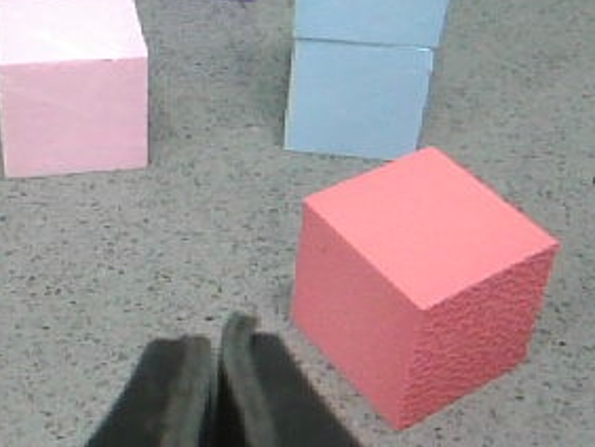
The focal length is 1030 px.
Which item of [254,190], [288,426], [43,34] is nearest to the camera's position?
[288,426]

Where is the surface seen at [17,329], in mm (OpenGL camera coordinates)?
(-103, -39, -379)

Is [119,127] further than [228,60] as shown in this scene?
No

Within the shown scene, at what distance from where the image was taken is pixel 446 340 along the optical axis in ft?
1.120

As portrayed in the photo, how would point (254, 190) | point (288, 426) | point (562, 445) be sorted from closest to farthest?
1. point (288, 426)
2. point (562, 445)
3. point (254, 190)

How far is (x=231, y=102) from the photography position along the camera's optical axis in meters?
0.499

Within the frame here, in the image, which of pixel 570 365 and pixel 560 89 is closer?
pixel 570 365

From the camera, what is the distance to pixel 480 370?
0.370 meters

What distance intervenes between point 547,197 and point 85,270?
20.4 centimetres

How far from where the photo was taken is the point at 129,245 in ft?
1.369

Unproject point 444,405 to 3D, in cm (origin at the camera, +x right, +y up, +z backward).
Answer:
(5.0, -6.3, -36.9)

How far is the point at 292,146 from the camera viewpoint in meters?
0.472

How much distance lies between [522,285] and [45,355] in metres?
0.168

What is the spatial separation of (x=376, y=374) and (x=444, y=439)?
32 millimetres

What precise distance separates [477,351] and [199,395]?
26.5cm

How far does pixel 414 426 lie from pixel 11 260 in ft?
0.550

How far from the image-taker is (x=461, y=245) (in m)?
0.344

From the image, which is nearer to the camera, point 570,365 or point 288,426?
point 288,426

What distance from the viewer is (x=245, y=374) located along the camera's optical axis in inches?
4.35

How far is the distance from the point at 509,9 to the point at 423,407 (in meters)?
0.305

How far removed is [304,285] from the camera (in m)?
0.375

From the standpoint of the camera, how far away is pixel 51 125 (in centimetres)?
42.7

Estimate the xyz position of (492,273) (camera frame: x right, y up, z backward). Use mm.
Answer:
(61, -15, -336)
